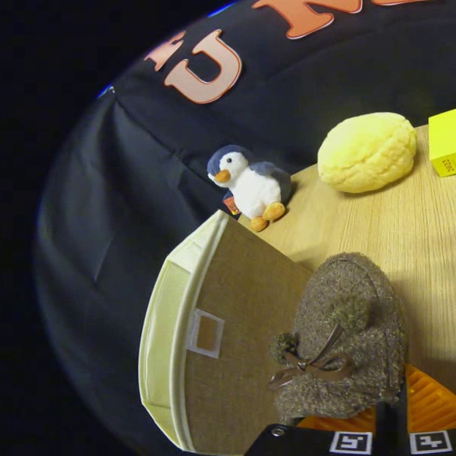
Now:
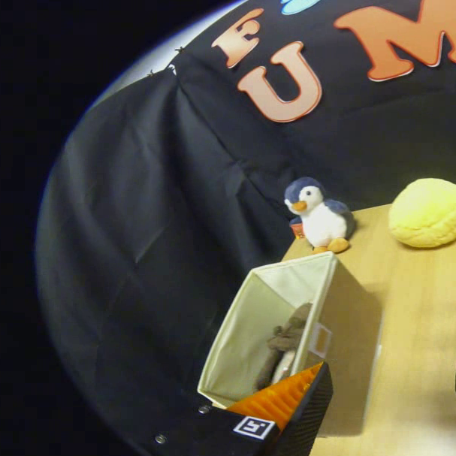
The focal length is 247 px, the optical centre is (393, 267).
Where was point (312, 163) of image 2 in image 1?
[245, 134]
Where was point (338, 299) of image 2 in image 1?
[232, 275]
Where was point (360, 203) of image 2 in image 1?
[305, 165]
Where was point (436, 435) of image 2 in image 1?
hidden
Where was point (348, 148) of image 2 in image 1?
[278, 109]
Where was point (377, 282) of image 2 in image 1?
[314, 245]
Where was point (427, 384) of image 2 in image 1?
hidden
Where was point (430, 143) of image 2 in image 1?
[365, 84]
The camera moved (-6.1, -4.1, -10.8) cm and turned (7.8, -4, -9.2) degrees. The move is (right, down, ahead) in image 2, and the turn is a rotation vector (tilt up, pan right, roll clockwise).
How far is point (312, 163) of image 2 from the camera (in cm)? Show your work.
Same point in image 1: (245, 134)
Lens distortion: too large to triangulate
Estimated depth: about 76.7 cm
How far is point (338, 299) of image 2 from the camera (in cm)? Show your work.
Same point in image 1: (232, 275)
Lens distortion: too large to triangulate
Estimated depth: about 31.2 cm
